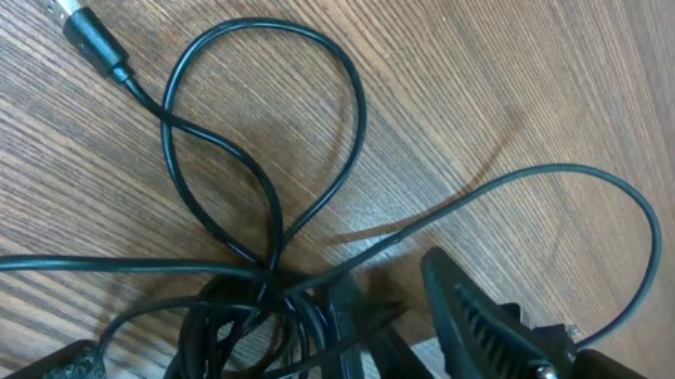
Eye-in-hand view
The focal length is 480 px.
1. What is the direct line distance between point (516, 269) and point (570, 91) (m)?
About 0.111 meters
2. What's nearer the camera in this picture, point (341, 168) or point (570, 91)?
Point (341, 168)
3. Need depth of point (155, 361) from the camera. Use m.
About 0.187 meters
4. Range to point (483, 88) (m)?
About 0.236 meters
